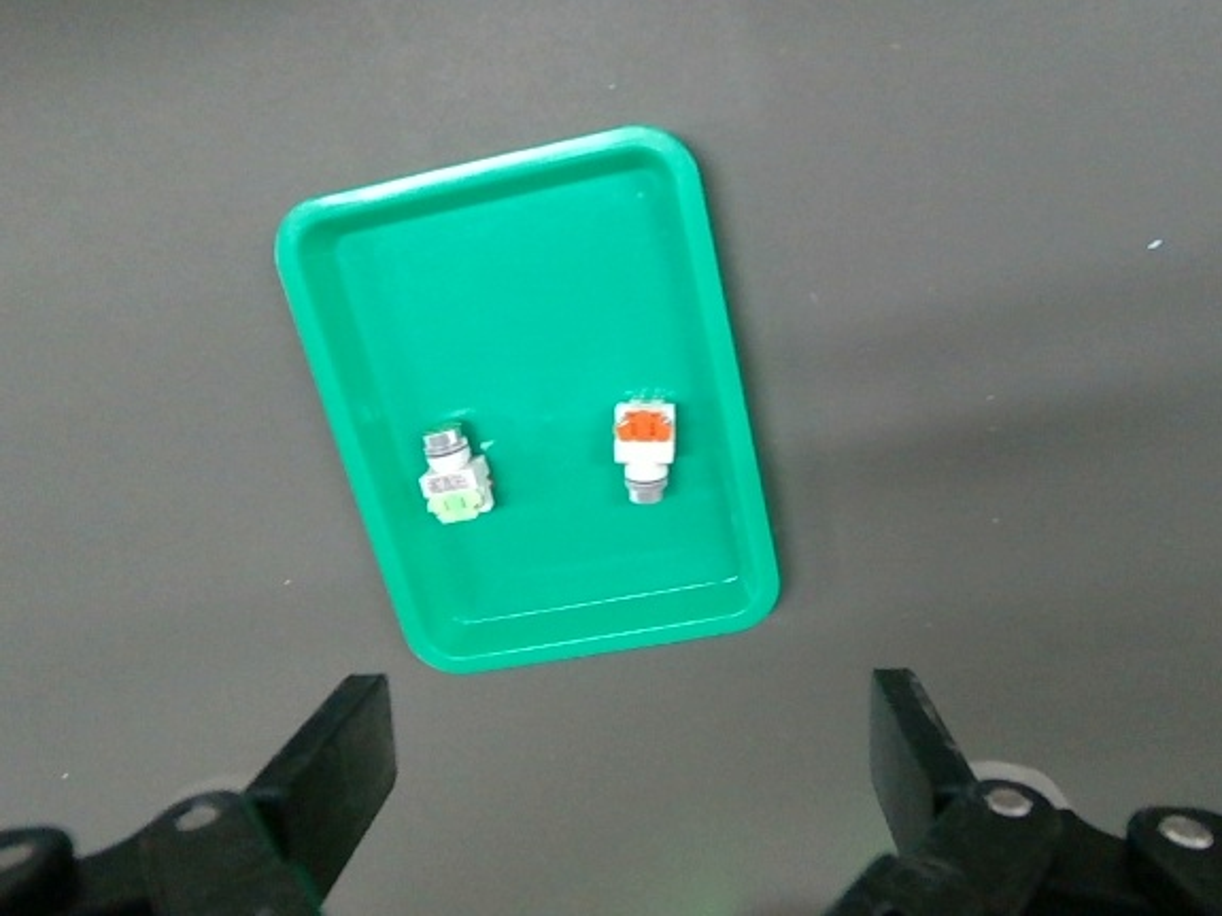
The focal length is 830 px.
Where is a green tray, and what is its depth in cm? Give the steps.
Position in the image: (555, 260)
Endpoints: (476, 163), (588, 656)
Apparent size = √((588 − 476)² + (656 − 163)²) = 506 px
Physical size ≈ 33.1 cm
Depth = focal length × physical size ÷ apparent size = 830 × 33.1 ÷ 506 = 54.3 cm
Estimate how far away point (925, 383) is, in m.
0.53
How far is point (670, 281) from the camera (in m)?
0.52
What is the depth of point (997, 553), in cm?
56.1
